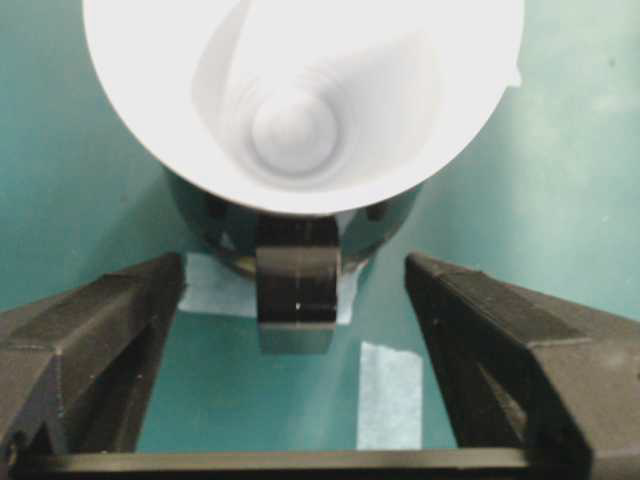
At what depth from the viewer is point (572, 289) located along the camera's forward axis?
19.1cm

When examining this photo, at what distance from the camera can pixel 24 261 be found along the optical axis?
189mm

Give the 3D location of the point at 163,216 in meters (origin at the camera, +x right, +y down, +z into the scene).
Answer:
(-0.043, -0.006, 0.194)

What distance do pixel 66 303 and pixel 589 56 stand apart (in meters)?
0.195

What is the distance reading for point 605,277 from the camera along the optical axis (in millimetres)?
193

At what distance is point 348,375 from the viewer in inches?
7.10

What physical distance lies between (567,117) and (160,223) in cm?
13.8

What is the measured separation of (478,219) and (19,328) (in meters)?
0.144

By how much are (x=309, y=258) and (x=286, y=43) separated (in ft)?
0.244

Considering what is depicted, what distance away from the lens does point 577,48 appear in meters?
0.221

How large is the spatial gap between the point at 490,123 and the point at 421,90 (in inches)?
2.89

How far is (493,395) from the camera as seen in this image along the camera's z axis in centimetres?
11.6

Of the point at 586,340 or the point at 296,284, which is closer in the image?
the point at 586,340

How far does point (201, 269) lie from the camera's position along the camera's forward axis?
19.0 cm

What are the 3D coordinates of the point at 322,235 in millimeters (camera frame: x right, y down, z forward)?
(4, 0, 135)

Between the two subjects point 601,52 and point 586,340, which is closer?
point 586,340

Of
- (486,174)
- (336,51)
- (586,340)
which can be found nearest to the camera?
(586,340)

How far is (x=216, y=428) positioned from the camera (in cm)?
17.4

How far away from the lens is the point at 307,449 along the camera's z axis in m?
0.173

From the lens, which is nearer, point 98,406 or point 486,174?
point 98,406

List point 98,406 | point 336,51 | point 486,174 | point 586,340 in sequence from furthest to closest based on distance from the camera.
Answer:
1. point 486,174
2. point 336,51
3. point 98,406
4. point 586,340

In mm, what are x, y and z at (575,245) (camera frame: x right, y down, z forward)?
(84, 3, 196)

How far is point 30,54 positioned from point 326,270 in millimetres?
144
